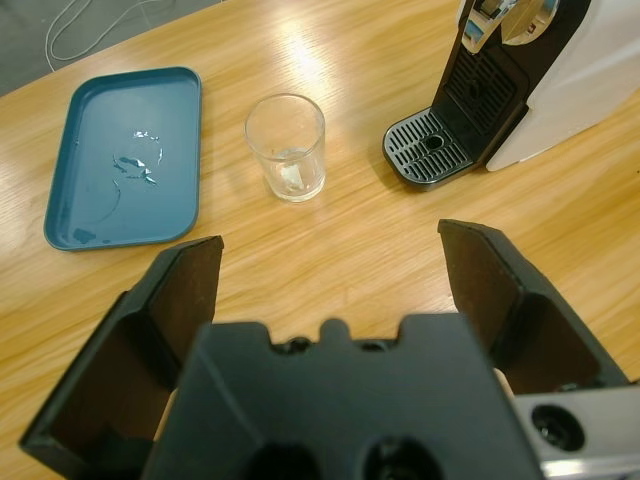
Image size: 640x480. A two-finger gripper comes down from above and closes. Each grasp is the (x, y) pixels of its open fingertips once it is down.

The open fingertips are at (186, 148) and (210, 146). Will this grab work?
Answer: Yes

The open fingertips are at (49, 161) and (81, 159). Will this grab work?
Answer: Yes

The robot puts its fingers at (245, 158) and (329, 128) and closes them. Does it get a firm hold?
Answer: Yes

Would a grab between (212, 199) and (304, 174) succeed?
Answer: No

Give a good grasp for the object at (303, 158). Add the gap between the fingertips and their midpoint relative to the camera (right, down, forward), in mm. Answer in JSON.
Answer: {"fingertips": [[243, 151], [332, 131]], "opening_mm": 90, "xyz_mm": [-38, -115, 291]}

